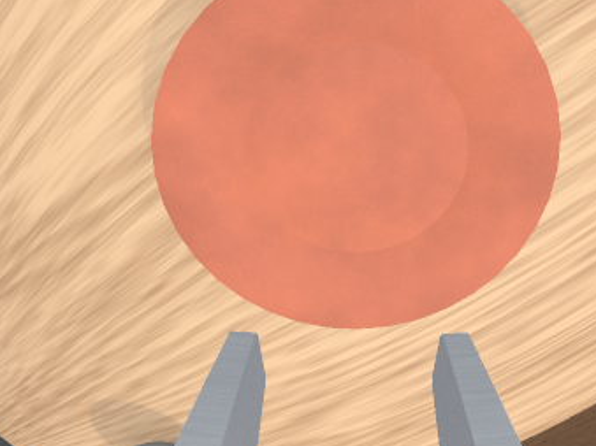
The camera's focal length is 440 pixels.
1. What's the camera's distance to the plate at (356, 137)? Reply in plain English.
The distance from the camera to the plate at (356, 137) is 7.1 in.
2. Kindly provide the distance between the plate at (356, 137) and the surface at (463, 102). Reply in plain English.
The 3D distance between the plate at (356, 137) and the surface at (463, 102) comes to 1.8 in.
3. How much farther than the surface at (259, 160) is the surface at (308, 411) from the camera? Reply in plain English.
Relative to the camera, the surface at (308, 411) is deeper than the surface at (259, 160) by 3.6 in.
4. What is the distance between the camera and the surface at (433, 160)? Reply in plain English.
The camera's distance to the surface at (433, 160) comes out to 7.1 in.
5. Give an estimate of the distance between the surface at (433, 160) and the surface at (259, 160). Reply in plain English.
Between the surface at (433, 160) and the surface at (259, 160), the distance is 2.9 in.
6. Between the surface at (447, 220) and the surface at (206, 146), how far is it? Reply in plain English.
The estimated distance from the surface at (447, 220) to the surface at (206, 146) is 4.4 in.
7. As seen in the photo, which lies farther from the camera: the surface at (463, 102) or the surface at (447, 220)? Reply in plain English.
Seen from the camera, of the surface at (463, 102) and the surface at (447, 220) the further one is the surface at (447, 220).
